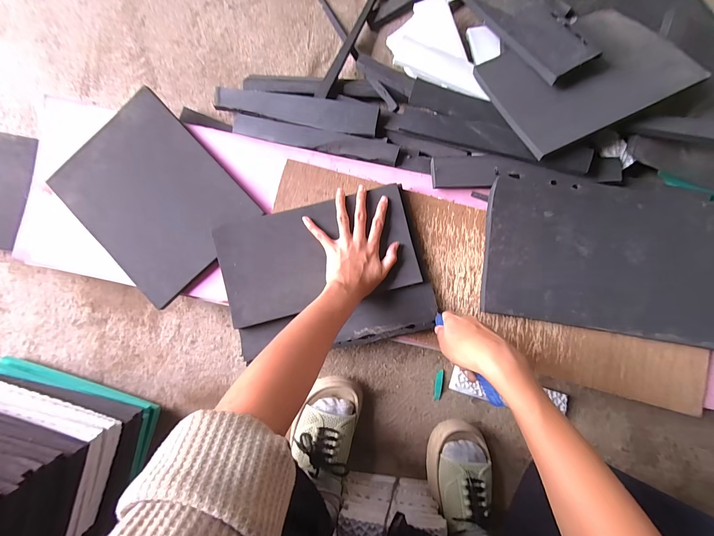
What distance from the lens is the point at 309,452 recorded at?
1.502 ft

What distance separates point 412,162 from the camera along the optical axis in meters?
0.494

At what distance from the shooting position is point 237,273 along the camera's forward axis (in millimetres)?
447

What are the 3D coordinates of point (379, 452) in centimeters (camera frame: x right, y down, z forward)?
(3.9, 32.6, 53.2)

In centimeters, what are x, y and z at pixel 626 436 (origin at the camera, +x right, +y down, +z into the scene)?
(46.1, 28.8, 51.6)

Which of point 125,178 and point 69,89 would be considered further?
point 69,89

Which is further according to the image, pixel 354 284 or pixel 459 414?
pixel 459 414

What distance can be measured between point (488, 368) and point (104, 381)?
644mm

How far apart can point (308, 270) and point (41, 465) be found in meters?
0.372

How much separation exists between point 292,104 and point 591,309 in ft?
1.875

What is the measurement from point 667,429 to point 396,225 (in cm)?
58.5

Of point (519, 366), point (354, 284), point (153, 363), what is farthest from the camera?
point (153, 363)

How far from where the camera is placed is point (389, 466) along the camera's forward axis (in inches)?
20.83

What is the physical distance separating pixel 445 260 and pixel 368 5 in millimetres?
478

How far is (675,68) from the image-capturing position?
42.4cm

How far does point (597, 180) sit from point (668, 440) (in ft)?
1.504

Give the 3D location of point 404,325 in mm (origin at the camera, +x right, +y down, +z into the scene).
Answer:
(70, 86, 447)

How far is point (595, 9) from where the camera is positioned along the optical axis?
0.482 m

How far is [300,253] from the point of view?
446mm

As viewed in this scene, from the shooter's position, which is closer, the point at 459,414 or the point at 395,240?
the point at 395,240

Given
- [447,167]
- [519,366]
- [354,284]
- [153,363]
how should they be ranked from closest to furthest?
[519,366], [354,284], [447,167], [153,363]

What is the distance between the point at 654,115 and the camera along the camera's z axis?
461 millimetres

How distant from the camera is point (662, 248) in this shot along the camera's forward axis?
0.448 m
